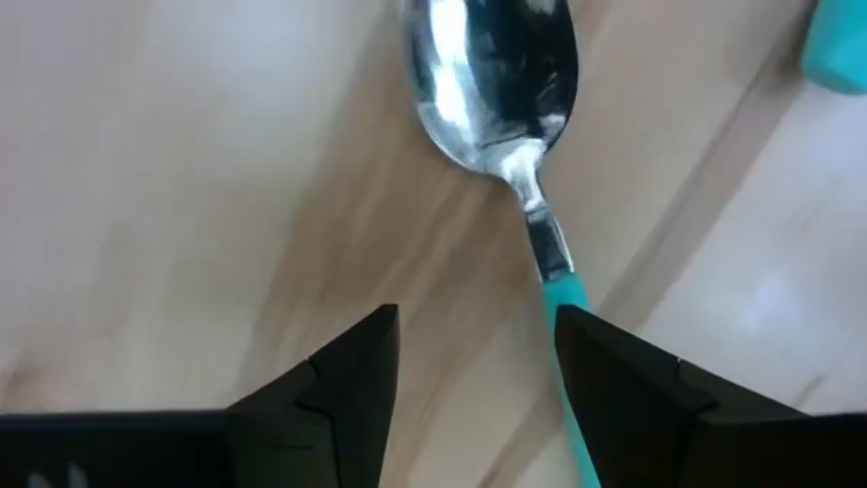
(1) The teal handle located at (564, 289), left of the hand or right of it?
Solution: right
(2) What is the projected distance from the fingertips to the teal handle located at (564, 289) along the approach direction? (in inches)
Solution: 0.3 in
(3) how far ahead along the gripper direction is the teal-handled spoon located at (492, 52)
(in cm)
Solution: 0.9 cm
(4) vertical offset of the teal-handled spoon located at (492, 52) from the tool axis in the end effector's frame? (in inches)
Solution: 2.5 in up
